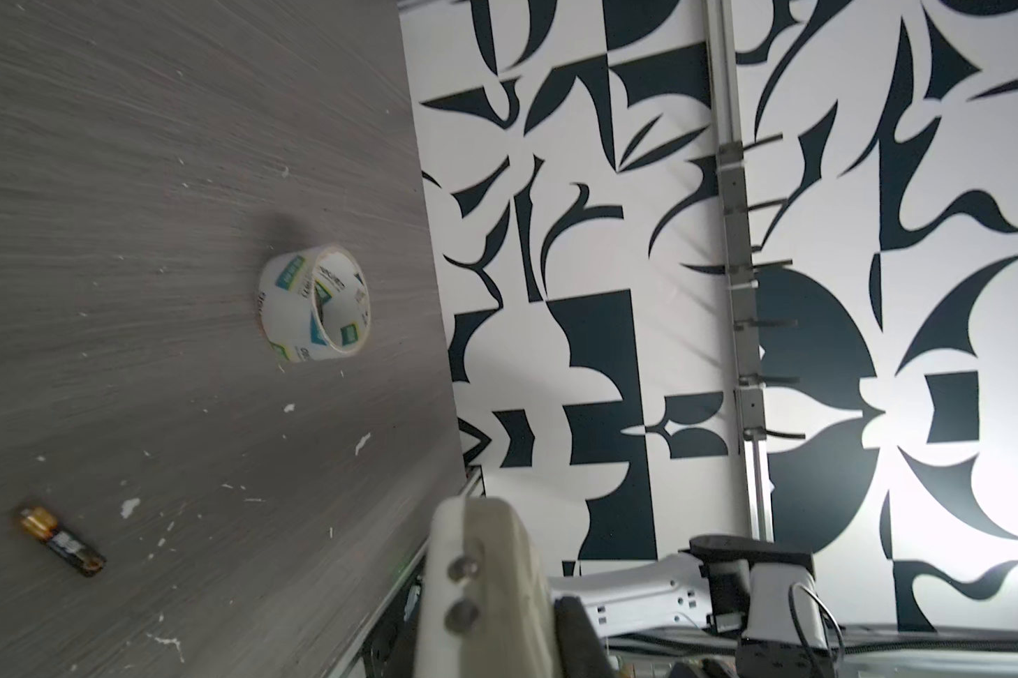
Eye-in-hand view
Query: Seen from the camera, does reaching the battery at <36, 519> from its left put the hand between the printed tape roll and the battery at <36, 519>? Answer in JSON.
Result: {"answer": "no"}
Query: Suppose one were moved onto the camera's line of sight to the other, both keeping their distances. Which of the battery at <36, 519> or the printed tape roll would be blocked? Answer in JSON.
Result: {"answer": "the printed tape roll"}
Query: A gripper starting at the camera moves straight at a fixed speed. Which of the printed tape roll or the battery at <36, 519> takes more time to reach? Answer in JSON.
Result: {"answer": "the printed tape roll"}
Query: Taking x as the pixel column, increasing rightward, which object would argmax over x return: the printed tape roll or the battery at <36, 519>? Answer in JSON.
Result: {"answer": "the printed tape roll"}
